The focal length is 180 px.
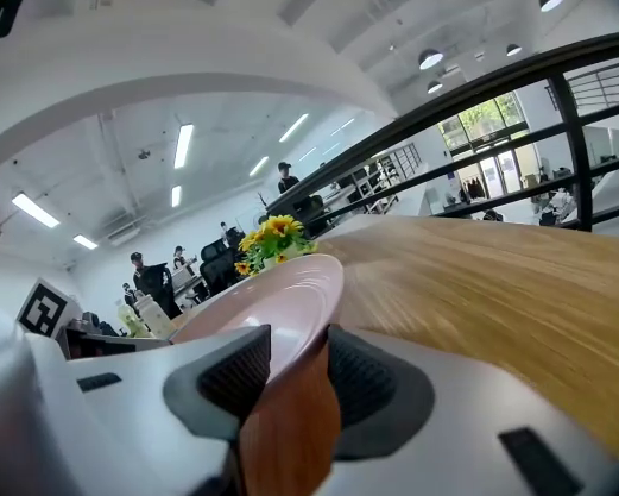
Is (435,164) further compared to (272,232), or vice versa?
(435,164)

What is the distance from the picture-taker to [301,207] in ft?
5.109

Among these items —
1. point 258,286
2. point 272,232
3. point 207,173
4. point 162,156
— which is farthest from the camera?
point 207,173

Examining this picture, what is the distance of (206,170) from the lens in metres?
4.508

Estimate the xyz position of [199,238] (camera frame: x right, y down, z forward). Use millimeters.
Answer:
(-3281, -256, 4774)

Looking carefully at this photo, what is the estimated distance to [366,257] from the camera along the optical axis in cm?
35.9

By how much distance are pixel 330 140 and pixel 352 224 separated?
17.277ft

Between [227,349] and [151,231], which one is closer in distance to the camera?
[227,349]

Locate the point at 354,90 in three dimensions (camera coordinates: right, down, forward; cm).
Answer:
(90.4, -299.1, 269.1)

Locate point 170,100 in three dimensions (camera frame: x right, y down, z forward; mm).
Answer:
(-2244, -2378, 1886)

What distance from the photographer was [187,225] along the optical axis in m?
4.638

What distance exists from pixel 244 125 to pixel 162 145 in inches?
80.07

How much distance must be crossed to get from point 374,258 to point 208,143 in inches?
190.06

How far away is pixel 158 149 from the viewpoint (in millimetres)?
2648

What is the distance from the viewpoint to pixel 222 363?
0.063 metres

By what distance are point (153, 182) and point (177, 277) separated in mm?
3134

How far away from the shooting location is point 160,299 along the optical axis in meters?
0.905

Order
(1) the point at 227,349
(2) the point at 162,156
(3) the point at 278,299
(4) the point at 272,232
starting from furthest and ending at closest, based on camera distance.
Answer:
1. (2) the point at 162,156
2. (4) the point at 272,232
3. (3) the point at 278,299
4. (1) the point at 227,349

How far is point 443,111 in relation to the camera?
0.409 meters

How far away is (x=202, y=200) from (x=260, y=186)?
6.698 ft

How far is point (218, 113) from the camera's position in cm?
288.7

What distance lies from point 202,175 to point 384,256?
5840 mm

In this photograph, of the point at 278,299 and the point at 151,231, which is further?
the point at 151,231
